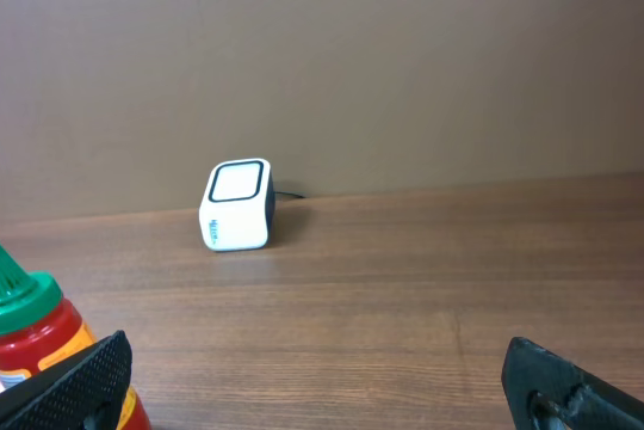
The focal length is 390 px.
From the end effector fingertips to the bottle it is 175 millimetres.
